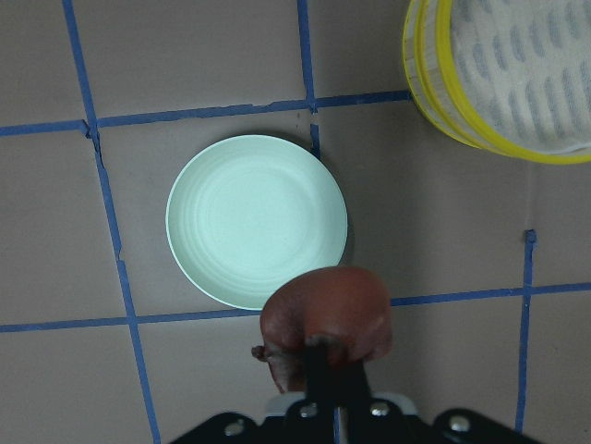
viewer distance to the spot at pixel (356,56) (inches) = 17.6
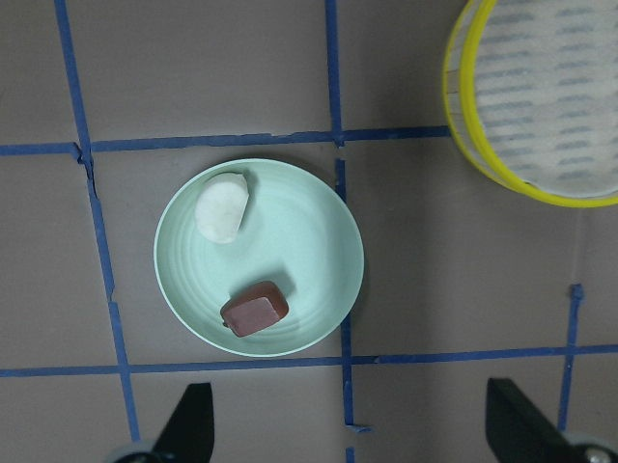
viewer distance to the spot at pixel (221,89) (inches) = 16.2
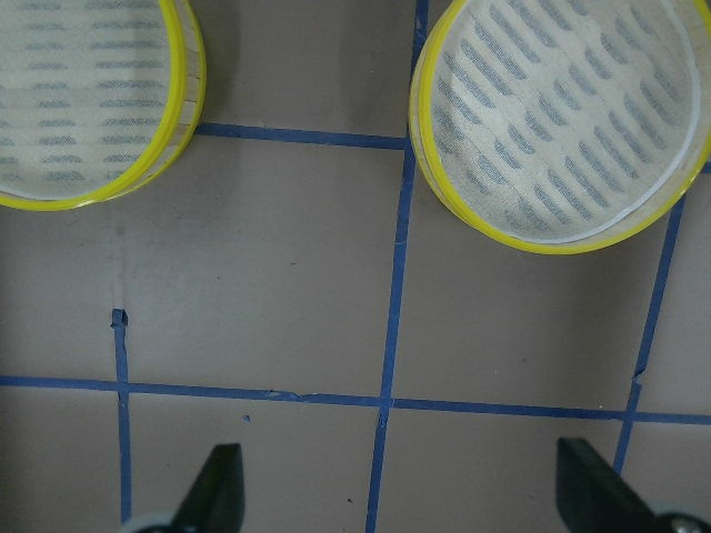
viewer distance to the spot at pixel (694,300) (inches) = 18.4
